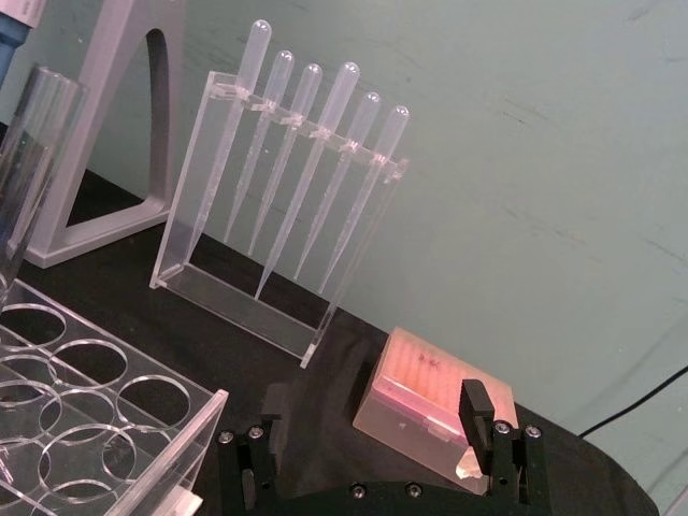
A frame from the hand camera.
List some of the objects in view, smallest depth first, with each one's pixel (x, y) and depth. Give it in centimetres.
- gray plastic stand: [120, 25]; 29.3 cm
- plastic transfer pipette: [395, 125]; 29.5 cm
- clear plastic tube: [259, 37]; 29.8 cm
- plastic transfer pipette: [259, 38]; 29.8 cm
- plastic transfer pipette: [367, 111]; 30.0 cm
- plastic transfer pipette: [309, 84]; 30.1 cm
- plastic transfer pipette: [338, 99]; 30.1 cm
- plastic transfer pipette: [281, 71]; 30.4 cm
- pink pipette tip box: [410, 404]; 30.6 cm

